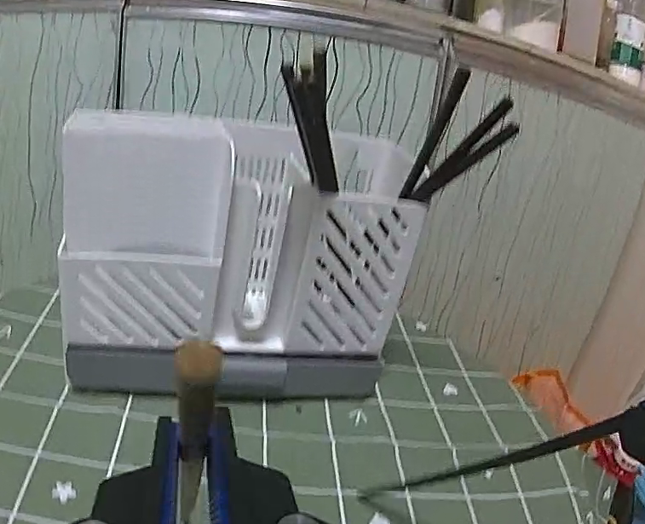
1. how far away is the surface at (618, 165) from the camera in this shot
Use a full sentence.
The camera is separated from the surface at (618, 165) by 786 mm.
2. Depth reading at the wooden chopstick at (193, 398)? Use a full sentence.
From the lens, the wooden chopstick at (193, 398) is about 94 mm away.
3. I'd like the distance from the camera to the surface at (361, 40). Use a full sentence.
Seen from the camera, the surface at (361, 40) lies at a depth of 679 mm.
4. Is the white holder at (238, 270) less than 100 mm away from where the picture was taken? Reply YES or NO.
NO
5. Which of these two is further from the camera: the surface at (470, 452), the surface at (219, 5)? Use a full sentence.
In this photo, of the surface at (470, 452) and the surface at (219, 5), the more distant one is the surface at (219, 5).
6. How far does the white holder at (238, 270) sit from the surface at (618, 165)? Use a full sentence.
The 3D distance between the surface at (618, 165) and the white holder at (238, 270) comes to 746 mm.
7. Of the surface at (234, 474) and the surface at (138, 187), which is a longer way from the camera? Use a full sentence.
In terms of distance to the camera, between the surface at (234, 474) and the surface at (138, 187) the larger belongs to the surface at (138, 187).
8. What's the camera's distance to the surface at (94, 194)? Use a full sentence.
The range from the camera to the surface at (94, 194) is 302 mm.
